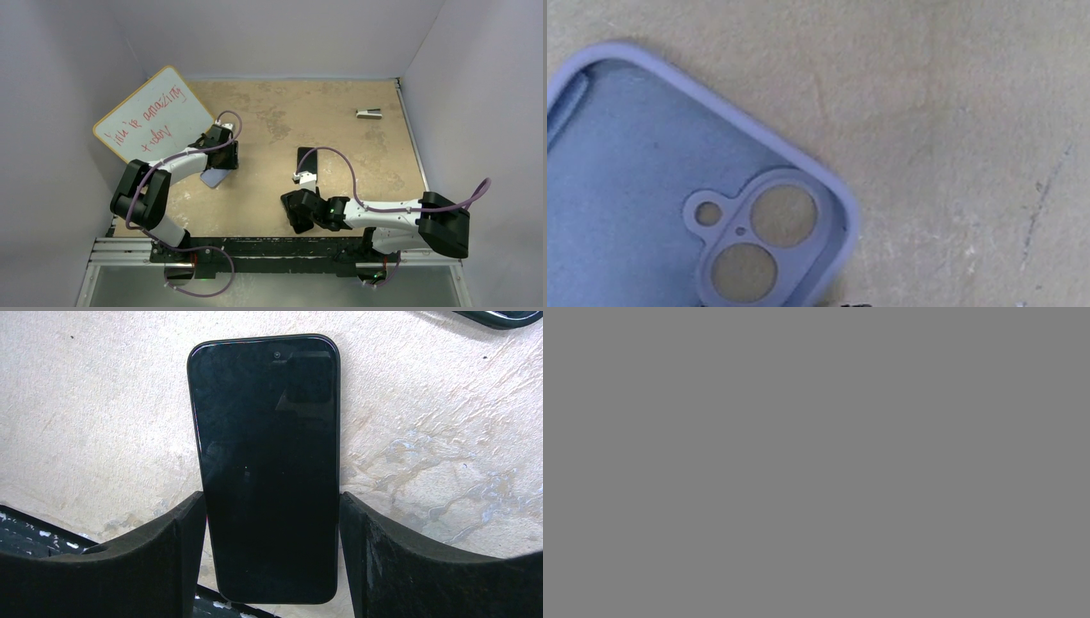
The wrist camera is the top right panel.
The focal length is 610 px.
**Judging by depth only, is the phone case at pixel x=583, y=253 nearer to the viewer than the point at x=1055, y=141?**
yes

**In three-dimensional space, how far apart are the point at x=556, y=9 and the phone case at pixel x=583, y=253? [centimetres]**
roughly 5.4 cm

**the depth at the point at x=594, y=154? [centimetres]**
roughly 13.5 cm

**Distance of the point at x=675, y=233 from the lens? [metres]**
roughly 0.141 m

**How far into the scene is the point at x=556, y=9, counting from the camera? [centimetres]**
roughly 13.0 cm

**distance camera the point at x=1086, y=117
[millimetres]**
roughly 160 mm

